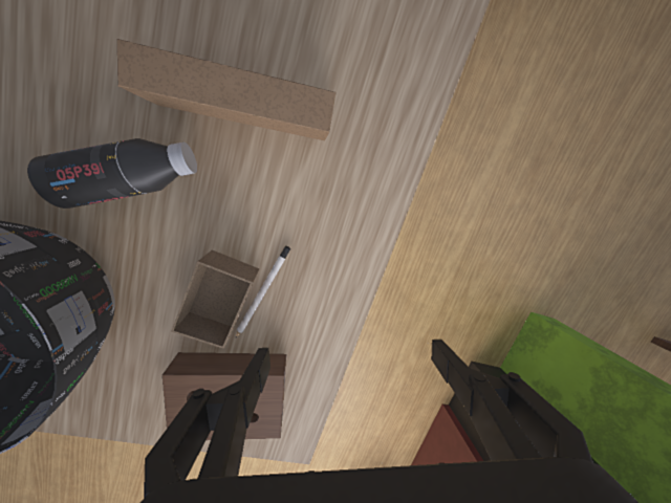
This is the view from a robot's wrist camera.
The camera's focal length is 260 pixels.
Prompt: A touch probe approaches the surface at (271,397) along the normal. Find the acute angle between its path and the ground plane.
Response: ~90°.

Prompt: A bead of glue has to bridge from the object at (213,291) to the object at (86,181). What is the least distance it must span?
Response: ~7.9 cm.

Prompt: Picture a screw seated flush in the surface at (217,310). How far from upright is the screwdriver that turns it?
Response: ~0°.

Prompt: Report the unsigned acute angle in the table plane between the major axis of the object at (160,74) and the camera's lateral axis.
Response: ~10°.

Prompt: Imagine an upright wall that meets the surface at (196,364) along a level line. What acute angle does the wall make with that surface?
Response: ~0°.

